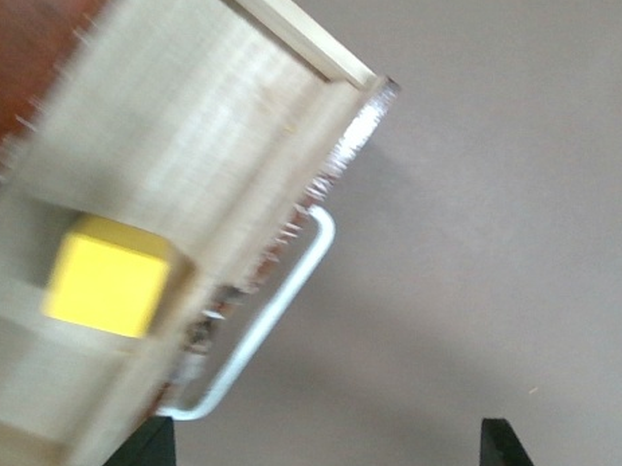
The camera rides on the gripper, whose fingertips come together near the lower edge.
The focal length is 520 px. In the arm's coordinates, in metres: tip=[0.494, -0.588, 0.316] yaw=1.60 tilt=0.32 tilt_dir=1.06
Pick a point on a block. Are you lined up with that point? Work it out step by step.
Block: pixel (108, 277)
Spot straight below the gripper: (250, 235)
Offset right in the image: about -0.095 m
Offset up in the image: about 0.009 m (measured in the arm's xy plane; from this camera angle, the point appears below the landing spot)
Image right, in the arm's axes = (cos(yaw), sin(yaw)) = (cos(1.60), sin(1.60)) = (-0.029, 1.000)
Image up, in the arm's axes = (-sin(yaw), cos(yaw)) = (-1.000, -0.029)
Move = offset right * image right + offset up * image up = -0.095 * (-0.029, 1.000) + 0.009 * (-1.000, -0.029) = (-0.006, -0.095) m
Goal = tip + move = (0.494, -0.588) + (-0.006, -0.095) = (0.488, -0.683) m
Distance to move = sqrt((-0.006)^2 + (-0.095)^2) = 0.095 m
Lined up (within 0.02 m)? 0.095 >= 0.02, so no
